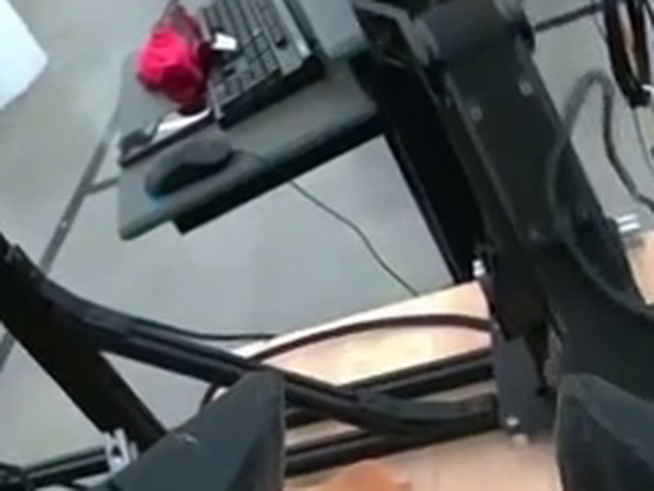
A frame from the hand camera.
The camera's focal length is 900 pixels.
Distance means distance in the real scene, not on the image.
Question: What's the distance between point (59,56) and point (172,219)? Use a full sentence.
Answer: The vector from point (59,56) to point (172,219) has a length of 3.73 m.

Question: At what distance from the camera does point (611,464) appear? Use a full sentence.
Answer: Relative to the camera, point (611,464) sits at a depth of 0.09 m.

Question: I want to know how far point (70,142) is from the camera. Use a full sentence.
Answer: The camera is separated from point (70,142) by 3.67 m.

Question: Give me the range from the camera to point (59,56). Use a full sentence.
Answer: Seen from the camera, point (59,56) lies at a depth of 4.52 m.

Question: Calculate the distance from point (277,233) to point (611,464). Use a full sentence.
Answer: The real-world distance between point (277,233) and point (611,464) is approximately 2.51 m.

Question: Give me the depth of point (15,390). Use a full sentence.
Answer: The distance between the camera and point (15,390) comes out to 2.56 m.

Question: Distance from point (15,390) to point (153,489)? Use a full sentence.
Answer: Measured in 3D, the distance from point (153,489) to point (15,390) is 2.67 m.

Question: For this image, determine the depth of point (153,489). Use a full sentence.
Answer: Seen from the camera, point (153,489) lies at a depth of 0.07 m.

